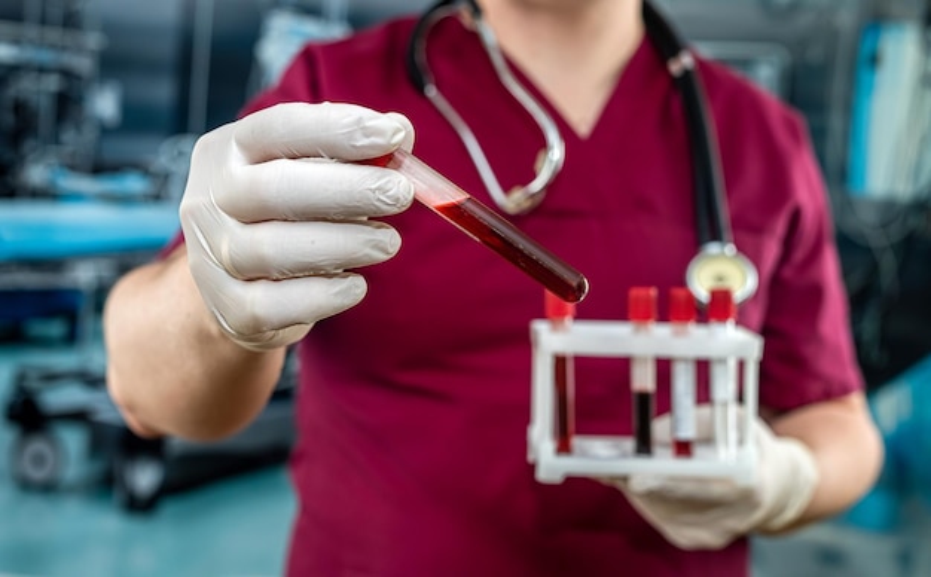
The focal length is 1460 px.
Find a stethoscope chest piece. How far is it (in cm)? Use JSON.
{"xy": [722, 272], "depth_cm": 87.3}
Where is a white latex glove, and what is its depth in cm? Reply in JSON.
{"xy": [290, 216], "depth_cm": 65.6}
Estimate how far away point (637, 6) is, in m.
1.020
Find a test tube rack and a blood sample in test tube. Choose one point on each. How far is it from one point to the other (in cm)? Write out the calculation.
Test tube rack: at (623, 445), depth ≈ 80.8 cm
Blood sample in test tube: at (487, 226), depth ≈ 62.1 cm
Gap in the image plane ≈ 13.7 cm
Depth gap = 80.8 - 62.1 = 18.7 cm
Total distance = √(gap in the image plane² + depth gap²) = √(13.7² + 18.7²) = 23.2 cm
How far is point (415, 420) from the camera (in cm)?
91.1
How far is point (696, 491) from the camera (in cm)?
81.6
